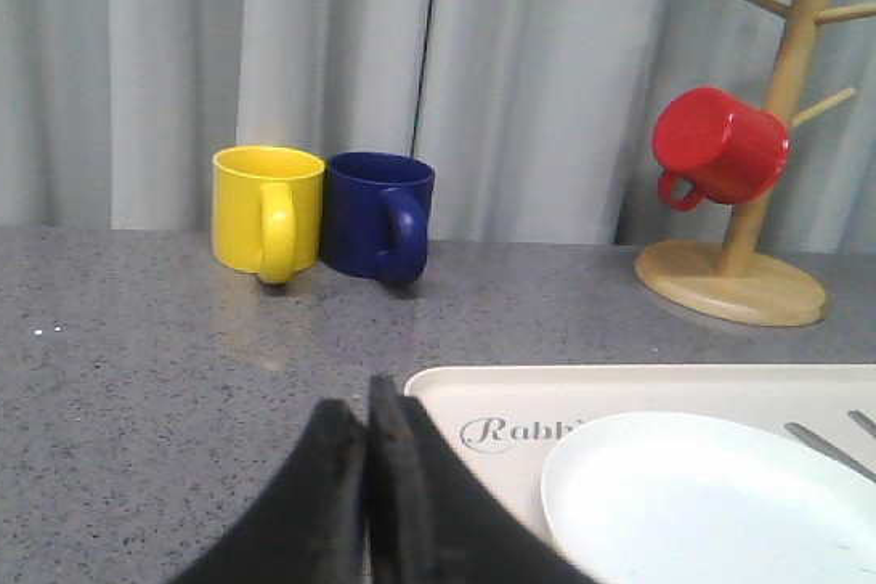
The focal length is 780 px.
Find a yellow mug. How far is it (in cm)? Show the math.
Location: (268, 186)
Edges: (214, 213), (320, 216)
Apparent span = sqrt((320 - 214)^2 + (216 - 213)^2) = 106 px
True span ≈ 8.2 cm
Depth = focal length * true span / apparent span = 780 * 8.2 / 106 = 60.3 cm
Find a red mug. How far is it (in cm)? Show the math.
Location: (713, 141)
Edges: (714, 88), (728, 203)
Apparent span = sqrt((728 - 714)^2 + (203 - 88)^2) = 116 px
True span ≈ 8.5 cm
Depth = focal length * true span / apparent span = 780 * 8.5 / 116 = 57.2 cm
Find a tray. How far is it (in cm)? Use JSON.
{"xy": [499, 414], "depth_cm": 45.8}
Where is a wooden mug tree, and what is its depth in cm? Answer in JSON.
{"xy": [724, 281], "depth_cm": 65.7}
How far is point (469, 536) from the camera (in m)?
0.076
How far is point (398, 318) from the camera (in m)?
0.564
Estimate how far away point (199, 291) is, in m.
0.576
